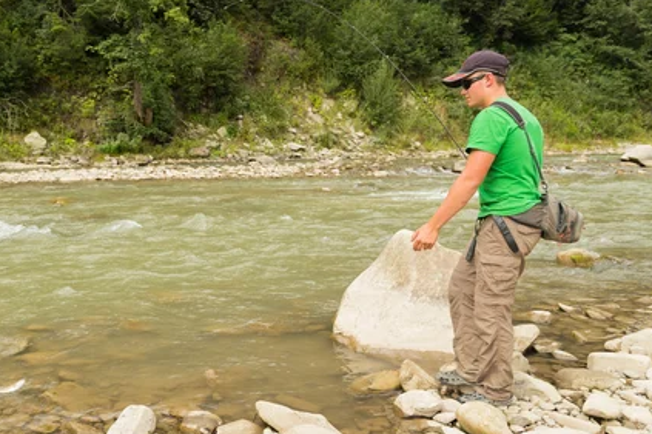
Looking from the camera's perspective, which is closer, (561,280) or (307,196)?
(561,280)

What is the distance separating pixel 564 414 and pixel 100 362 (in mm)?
2818

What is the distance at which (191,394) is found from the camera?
135 inches

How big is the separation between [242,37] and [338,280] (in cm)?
1867

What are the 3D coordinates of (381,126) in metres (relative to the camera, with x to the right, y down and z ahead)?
(2.06, -3.37, 22.17)

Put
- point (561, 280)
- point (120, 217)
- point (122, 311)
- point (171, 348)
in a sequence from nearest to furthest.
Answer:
point (171, 348), point (122, 311), point (561, 280), point (120, 217)

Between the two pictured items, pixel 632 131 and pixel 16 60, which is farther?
pixel 632 131

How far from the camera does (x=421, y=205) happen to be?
1082 cm

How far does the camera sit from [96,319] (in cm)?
470

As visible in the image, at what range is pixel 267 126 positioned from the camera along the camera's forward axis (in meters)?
20.3

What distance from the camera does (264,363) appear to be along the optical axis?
389 cm

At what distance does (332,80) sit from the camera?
75.3 feet

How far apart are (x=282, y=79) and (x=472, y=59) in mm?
20380

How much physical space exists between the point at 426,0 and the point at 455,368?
94.0ft

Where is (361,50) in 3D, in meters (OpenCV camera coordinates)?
(1.39, -6.64, 23.46)

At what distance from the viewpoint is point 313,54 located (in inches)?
937

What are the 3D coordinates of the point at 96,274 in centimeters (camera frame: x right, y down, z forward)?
(-237, 60, 602)

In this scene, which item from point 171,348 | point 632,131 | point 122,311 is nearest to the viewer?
point 171,348

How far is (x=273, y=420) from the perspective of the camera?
2979 millimetres

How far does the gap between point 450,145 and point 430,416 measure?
20.8 metres

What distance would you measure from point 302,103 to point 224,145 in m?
4.53

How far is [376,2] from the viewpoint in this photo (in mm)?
26101

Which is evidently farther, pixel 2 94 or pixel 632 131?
pixel 632 131
